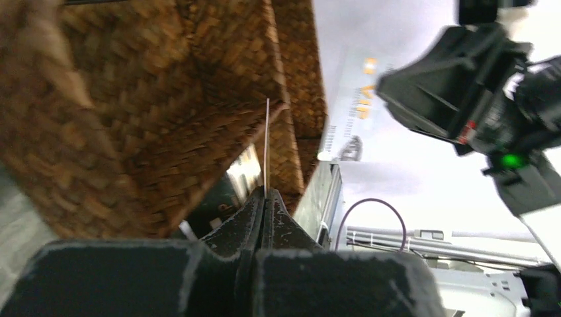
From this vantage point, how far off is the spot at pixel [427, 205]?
750 millimeters.
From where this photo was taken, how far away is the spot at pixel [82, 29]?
158 millimeters.
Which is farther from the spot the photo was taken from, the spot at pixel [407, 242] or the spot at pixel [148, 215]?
The spot at pixel [407, 242].
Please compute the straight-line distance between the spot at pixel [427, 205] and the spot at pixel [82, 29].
799 millimeters.
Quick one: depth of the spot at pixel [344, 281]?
32 millimeters.
